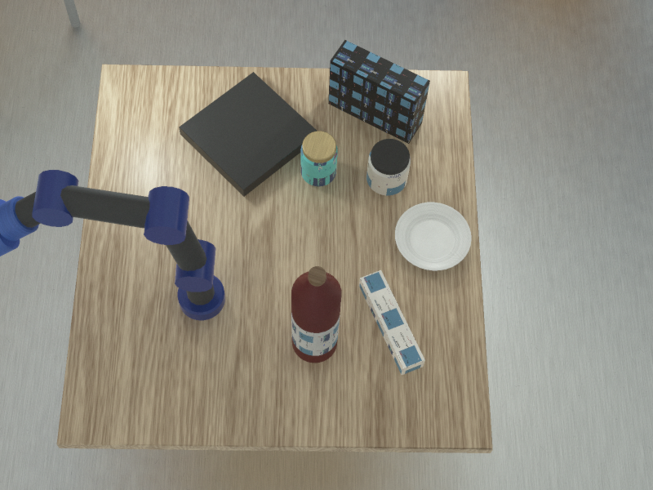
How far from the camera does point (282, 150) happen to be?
222.3 centimetres

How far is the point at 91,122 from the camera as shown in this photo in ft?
9.96

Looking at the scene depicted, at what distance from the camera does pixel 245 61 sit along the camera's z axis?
3.14 meters

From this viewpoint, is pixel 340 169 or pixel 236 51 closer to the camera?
pixel 340 169

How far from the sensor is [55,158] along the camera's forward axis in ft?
9.78

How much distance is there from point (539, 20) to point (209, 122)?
1394mm

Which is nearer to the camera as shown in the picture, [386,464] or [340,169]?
[340,169]

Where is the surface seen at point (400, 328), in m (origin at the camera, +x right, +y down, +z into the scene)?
(0.141, 0.160, 2.044)

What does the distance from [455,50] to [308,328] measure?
5.023 ft

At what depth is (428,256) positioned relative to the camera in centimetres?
215.2

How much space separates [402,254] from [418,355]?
223 mm

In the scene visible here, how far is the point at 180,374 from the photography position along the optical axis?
203.3cm

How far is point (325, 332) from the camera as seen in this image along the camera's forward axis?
6.295 feet

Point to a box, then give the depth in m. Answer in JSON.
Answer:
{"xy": [391, 322], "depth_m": 2.049}

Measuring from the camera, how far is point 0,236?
1866mm

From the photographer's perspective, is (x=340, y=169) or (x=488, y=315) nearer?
(x=340, y=169)

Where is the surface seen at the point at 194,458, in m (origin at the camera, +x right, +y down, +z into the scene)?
(-0.322, 0.522, 2.616)

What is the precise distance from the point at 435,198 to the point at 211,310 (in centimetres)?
52.3
